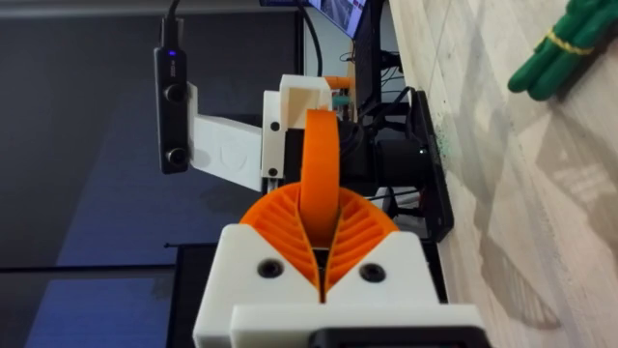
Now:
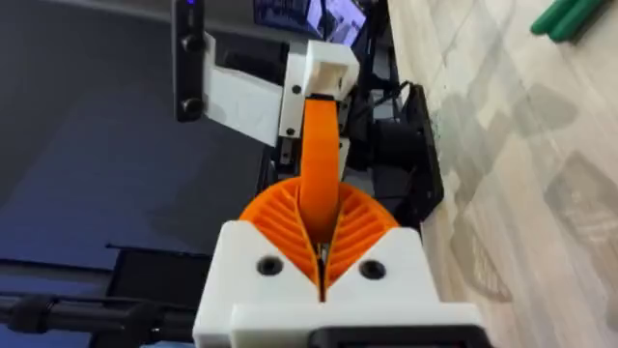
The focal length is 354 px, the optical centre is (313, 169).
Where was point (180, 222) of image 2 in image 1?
[226, 212]
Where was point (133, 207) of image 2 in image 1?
[182, 204]
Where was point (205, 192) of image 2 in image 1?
hidden
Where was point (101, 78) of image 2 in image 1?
[129, 85]
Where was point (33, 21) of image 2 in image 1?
[58, 41]
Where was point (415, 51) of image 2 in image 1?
[415, 48]
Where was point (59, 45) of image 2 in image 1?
[85, 60]
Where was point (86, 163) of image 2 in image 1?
[132, 170]
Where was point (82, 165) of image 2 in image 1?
[129, 172]
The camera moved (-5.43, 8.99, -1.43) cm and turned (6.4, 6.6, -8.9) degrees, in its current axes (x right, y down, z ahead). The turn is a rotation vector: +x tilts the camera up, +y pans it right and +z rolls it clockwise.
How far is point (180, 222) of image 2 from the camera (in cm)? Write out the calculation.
In image 1: (226, 212)
Lens distortion: small
Corrected for the turn = (226, 212) rotated by (-6.4, -6.6, 8.9) degrees = (170, 237)
Parallax in y = 237 − 222 = 15 px
Pixels from centre = 237 − 169 = 68 px
Depth = (focal length × move down − pixels from centre × move ahead) ÷ parallax = (354 × 8.99 − 68 × (-1.43)) ÷ 15 = (3182.46 − (-97.24)) ÷ 15 = 3279.7 ÷ 15 = 218.6 cm
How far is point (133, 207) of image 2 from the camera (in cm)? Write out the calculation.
In image 1: (182, 204)
Lens distortion: small
Corrected for the turn = (182, 204) rotated by (-6.4, -6.6, 8.9) degrees = (124, 222)
Parallax in y = 222 − 207 = 15 px
Pixels from centre = 222 − 169 = 53 px
Depth = (focal length × move down − pixels from centre × move ahead) ÷ parallax = (354 × 8.99 − 53 × (-1.43)) ÷ 15 = (3182.46 − (-75.79)) ÷ 15 = 3258.25 ÷ 15 = 217.2 cm
